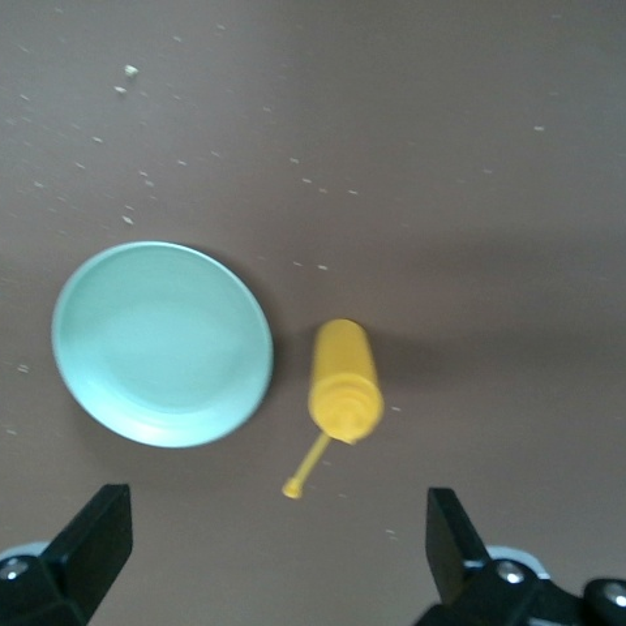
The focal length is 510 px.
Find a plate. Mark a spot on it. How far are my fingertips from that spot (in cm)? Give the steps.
Where the fingertips would meet: pixel (284, 499), depth: about 16.4 cm
Plate: pixel (162, 338), depth: about 47.7 cm
Forward = object depth - fingertip depth = 47.7 - 16.4 = 31.3 cm
Right of the fingertips: about -13.6 cm
Down from the fingertips: about -3.8 cm
Total distance = sqrt(forward^2 + right^2 + down^2) = sqrt(31.3^2 + (-13.6)^2 + (-3.8)^2) = 34.3 cm
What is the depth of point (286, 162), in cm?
43.2
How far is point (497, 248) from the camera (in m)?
0.45
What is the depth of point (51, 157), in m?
0.44
